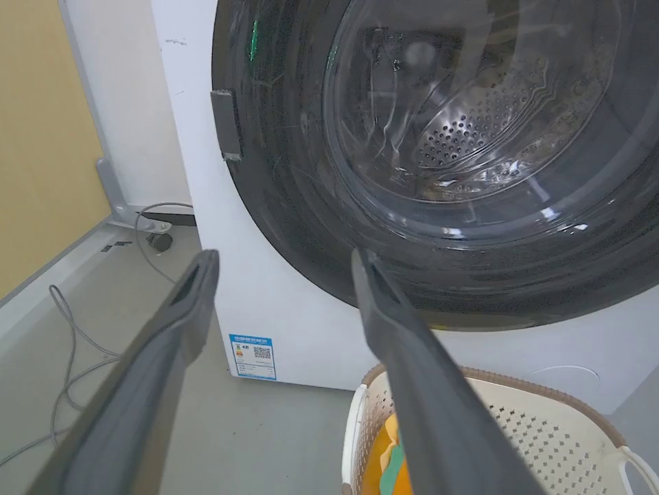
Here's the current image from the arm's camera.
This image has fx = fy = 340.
### What's the depth of pixel [281, 347] in this frame (centimetres)? Format: JSON
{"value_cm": 52.0}

### From this vantage point, how far off is the white washing machine @ [281, 303] (centimetres)? Format: JSON
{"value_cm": 46.3}

### how far is the washing machine door @ [475, 171] from the white washing machine @ [281, 303] in real life
Give it in centimetres. Format: JSON
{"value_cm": 28.8}

### Which is at less depth: pixel [25, 202] or the washing machine door @ [475, 171]? Format: JSON
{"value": "washing machine door @ [475, 171]"}

### distance camera pixel [504, 410]
Give it in centimetres. Format: JSON
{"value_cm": 47.6}

### what is distance of pixel [479, 156] to the camera
Give it in centimetres. Format: JSON
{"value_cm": 37.4}

